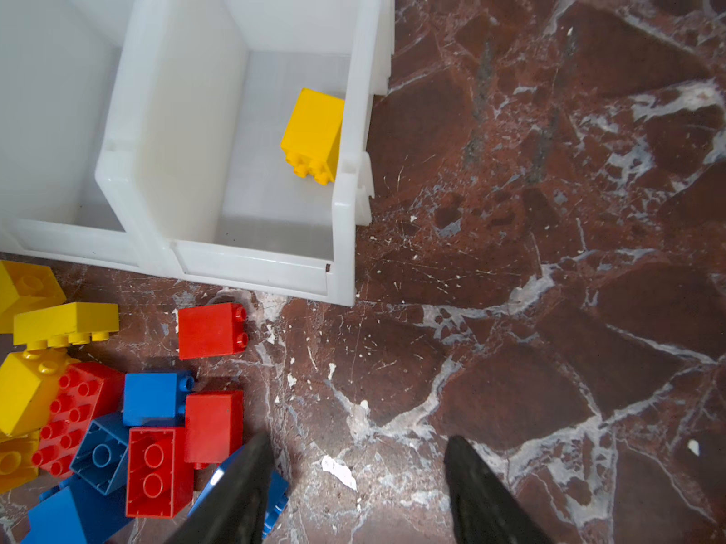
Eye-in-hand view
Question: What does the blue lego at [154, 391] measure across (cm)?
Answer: Best guess: 4 cm.

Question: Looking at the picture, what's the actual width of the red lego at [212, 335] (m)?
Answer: Roughly 0.04 m.

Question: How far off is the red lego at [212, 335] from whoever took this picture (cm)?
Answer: Its depth is about 20 cm.

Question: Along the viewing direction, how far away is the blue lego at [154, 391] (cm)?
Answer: Roughly 20 cm.

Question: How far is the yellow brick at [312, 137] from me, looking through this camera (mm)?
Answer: Roughly 187 mm.

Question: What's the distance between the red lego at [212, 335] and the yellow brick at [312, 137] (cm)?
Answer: Straight line: 13 cm.

